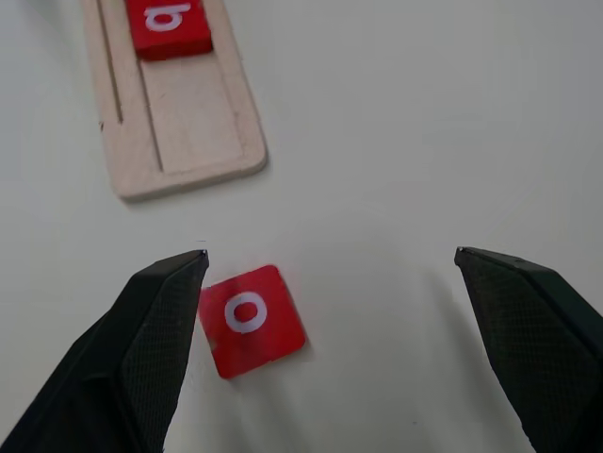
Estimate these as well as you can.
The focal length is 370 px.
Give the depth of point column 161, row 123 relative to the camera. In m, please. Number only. 0.155
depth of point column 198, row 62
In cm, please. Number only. 16.4
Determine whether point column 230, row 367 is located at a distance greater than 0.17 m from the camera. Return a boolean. false
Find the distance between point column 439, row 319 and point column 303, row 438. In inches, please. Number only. 2.7
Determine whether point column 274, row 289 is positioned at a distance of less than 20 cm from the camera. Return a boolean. true
